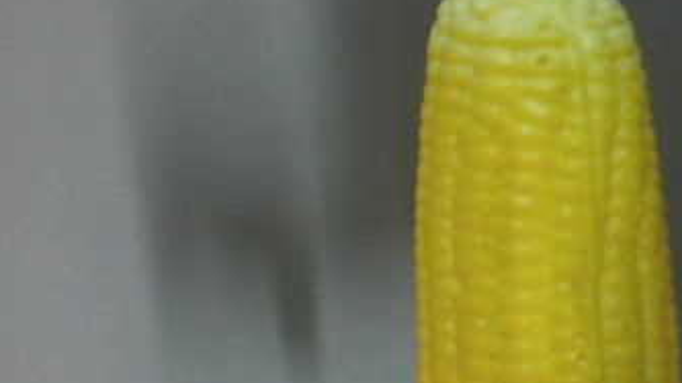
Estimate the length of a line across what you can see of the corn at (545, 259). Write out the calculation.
Physical size: about 4.5 cm
Edges: (416, 266), (665, 253)
Size in pixels = sqrt((665 - 416)^2 + (266 - 253)^2) = 249 px
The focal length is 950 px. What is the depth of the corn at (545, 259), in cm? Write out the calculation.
Depth = focal length * physical size / size in pixels = 950 * 4.5 / 249 = 17.2 cm
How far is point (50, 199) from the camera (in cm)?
20.5
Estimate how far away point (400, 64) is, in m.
0.200
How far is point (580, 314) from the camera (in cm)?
15.9
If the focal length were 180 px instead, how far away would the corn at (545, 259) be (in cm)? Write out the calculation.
Depth = focal length * physical size / size in pixels = 180 * 4.5 / 249 = 3.3 cm
